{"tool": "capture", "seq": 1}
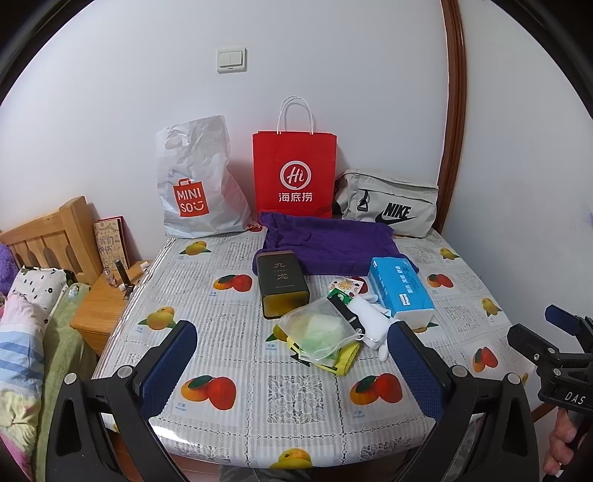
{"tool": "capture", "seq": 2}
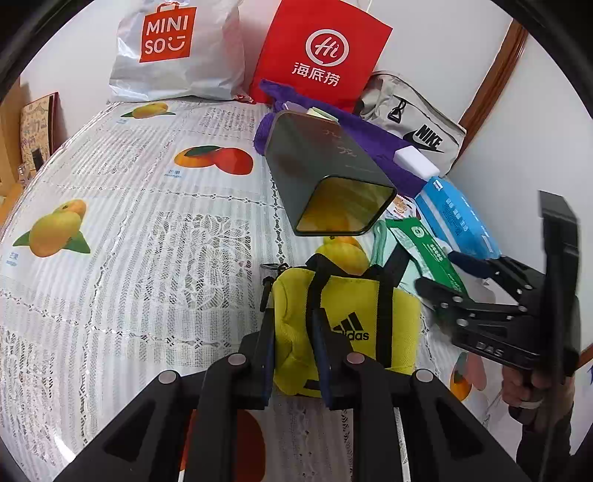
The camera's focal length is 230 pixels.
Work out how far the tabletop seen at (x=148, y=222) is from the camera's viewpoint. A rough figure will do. 14 cm
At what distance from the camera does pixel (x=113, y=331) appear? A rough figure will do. 9 cm
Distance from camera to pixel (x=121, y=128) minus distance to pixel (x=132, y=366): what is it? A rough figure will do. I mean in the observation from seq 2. 11 cm
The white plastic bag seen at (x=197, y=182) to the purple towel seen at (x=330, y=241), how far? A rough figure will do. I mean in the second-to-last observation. 38 cm
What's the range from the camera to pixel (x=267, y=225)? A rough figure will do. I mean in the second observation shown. 18 cm
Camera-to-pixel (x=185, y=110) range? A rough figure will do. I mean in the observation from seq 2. 26 cm
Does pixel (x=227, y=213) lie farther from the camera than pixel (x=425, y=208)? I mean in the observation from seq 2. No
